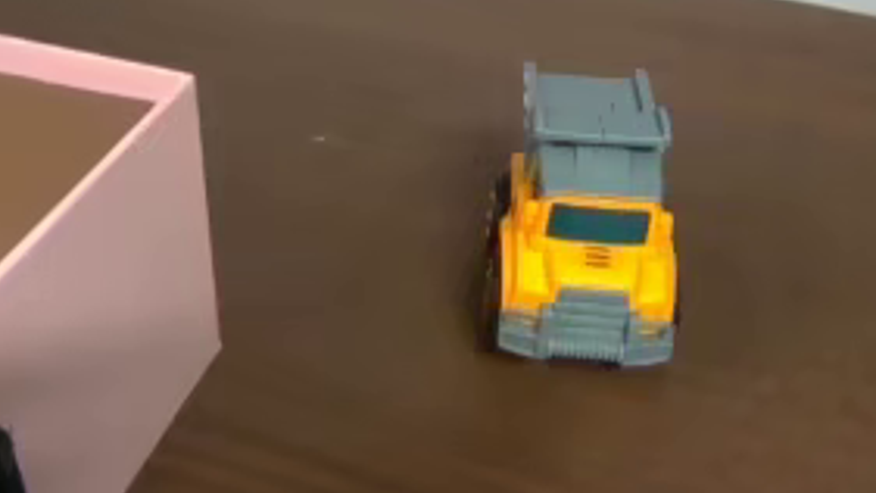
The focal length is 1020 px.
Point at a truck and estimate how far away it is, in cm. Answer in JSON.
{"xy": [581, 226], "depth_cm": 32.5}
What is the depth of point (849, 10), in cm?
60.1
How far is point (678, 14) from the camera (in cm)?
57.4
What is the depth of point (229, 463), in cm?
29.2
